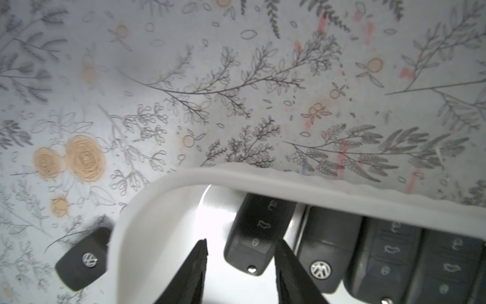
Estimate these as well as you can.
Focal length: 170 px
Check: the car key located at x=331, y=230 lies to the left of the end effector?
no
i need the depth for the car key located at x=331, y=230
About 11 cm.
